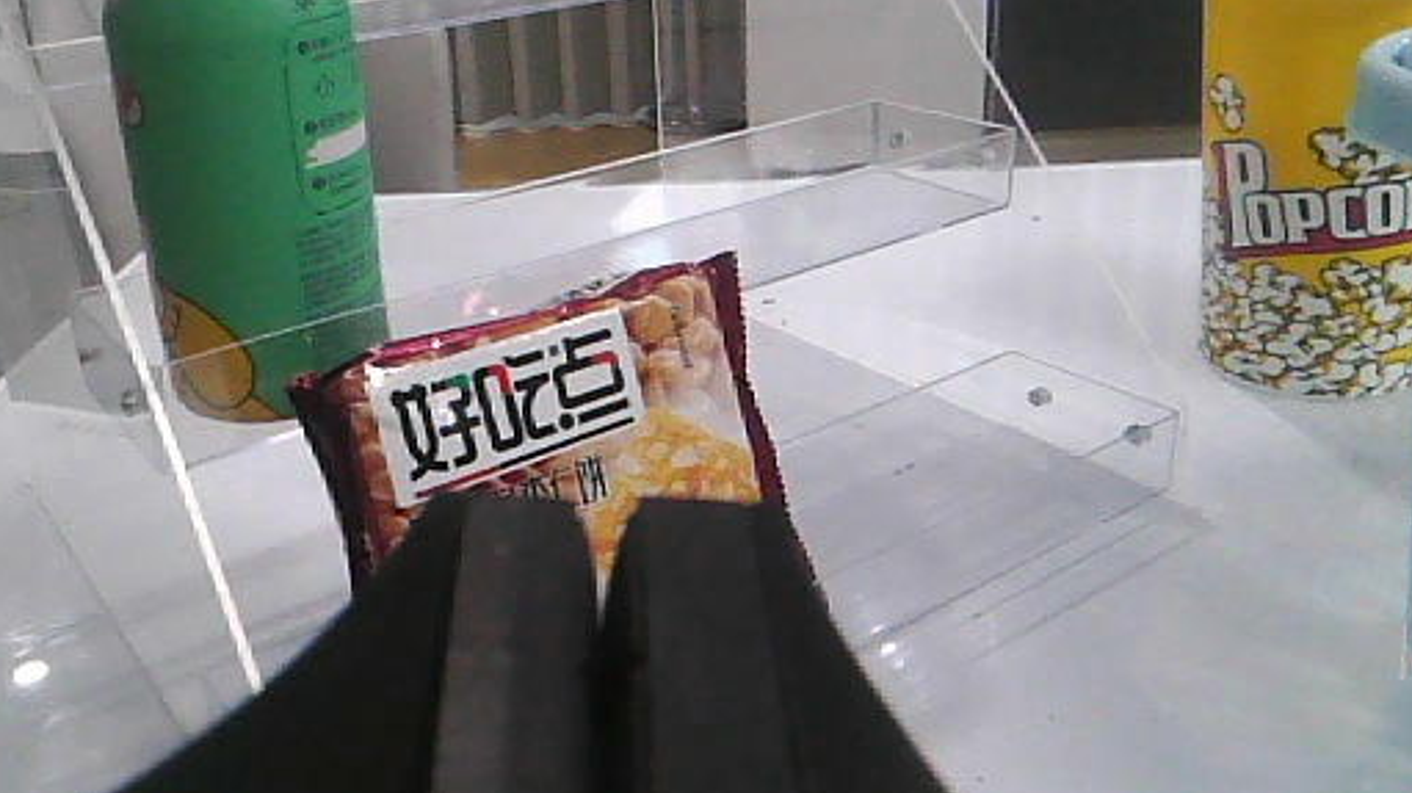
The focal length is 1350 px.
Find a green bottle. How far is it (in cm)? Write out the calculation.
Pixel: (233, 100)
Edges: (111, 69), (354, 19)
Apparent size = sqrt((354 - 111)^2 + (69 - 19)^2) = 248 px
Real size ≈ 6.6 cm
Depth = focal length * real size / apparent size = 1350 * 6.6 / 248 = 35.9 cm
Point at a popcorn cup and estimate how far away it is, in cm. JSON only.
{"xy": [1322, 169], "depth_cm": 54.2}
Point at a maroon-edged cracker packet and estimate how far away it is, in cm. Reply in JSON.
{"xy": [554, 410], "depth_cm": 37.7}
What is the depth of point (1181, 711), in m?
0.403
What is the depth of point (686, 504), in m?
0.111
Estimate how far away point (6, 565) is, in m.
0.525
